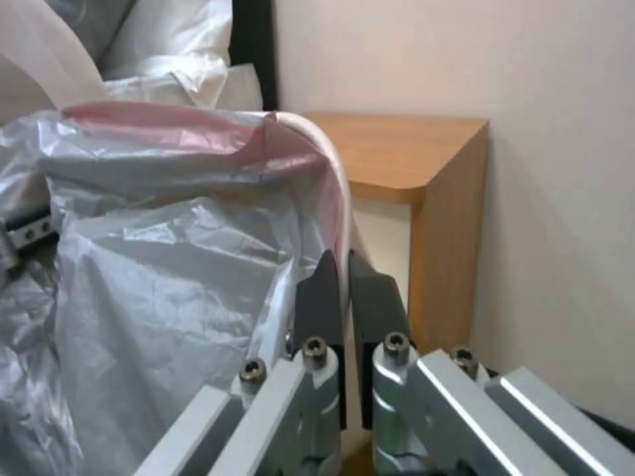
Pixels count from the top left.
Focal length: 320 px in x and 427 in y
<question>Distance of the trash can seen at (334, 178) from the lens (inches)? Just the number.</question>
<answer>5.7</answer>
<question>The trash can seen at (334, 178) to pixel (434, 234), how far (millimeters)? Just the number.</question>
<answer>240</answer>
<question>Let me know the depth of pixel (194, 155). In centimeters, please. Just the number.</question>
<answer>16.4</answer>
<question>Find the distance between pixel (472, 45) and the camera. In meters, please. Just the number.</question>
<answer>0.530</answer>
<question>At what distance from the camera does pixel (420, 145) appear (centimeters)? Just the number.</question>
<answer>42.2</answer>
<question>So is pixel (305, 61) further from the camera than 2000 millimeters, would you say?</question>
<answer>Nope</answer>
